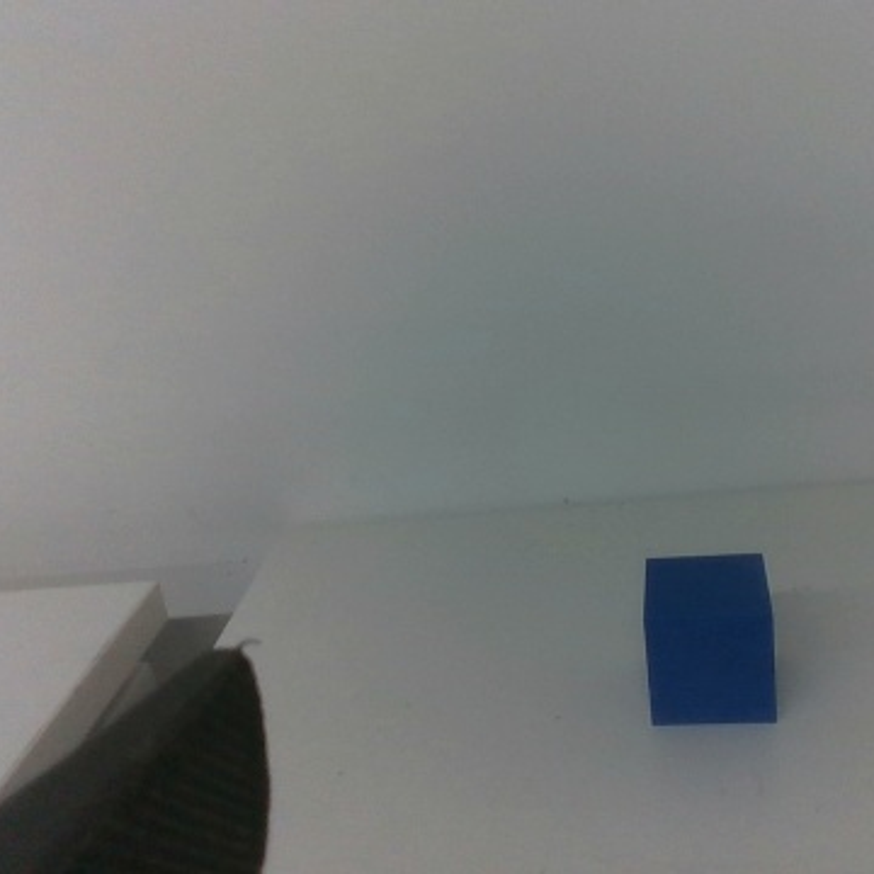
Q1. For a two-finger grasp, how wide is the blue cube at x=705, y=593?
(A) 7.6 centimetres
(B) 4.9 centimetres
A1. (B)

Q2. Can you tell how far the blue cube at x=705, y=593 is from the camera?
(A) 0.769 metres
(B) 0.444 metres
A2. (B)

